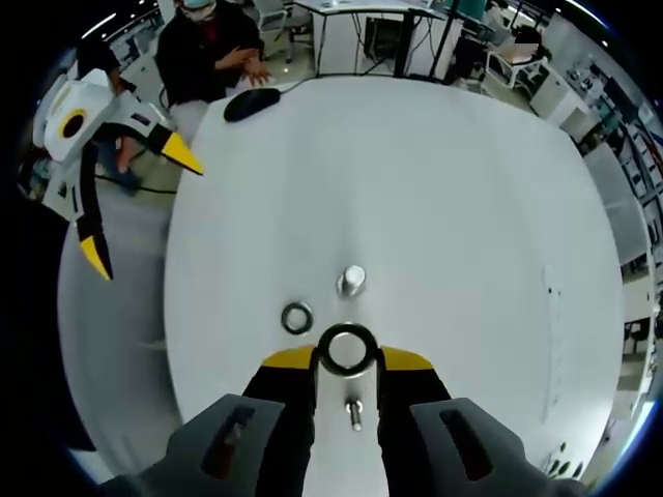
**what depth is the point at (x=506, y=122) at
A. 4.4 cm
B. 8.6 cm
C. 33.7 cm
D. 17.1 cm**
C

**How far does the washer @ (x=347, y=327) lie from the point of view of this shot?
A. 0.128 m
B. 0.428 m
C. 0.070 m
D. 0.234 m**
A

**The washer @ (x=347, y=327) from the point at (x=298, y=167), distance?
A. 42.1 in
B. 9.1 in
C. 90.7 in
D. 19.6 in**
B

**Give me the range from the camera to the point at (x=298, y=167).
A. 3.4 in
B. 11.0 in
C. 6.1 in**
B

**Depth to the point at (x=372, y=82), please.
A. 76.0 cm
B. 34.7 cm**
B

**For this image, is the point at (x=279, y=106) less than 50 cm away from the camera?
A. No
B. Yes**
B

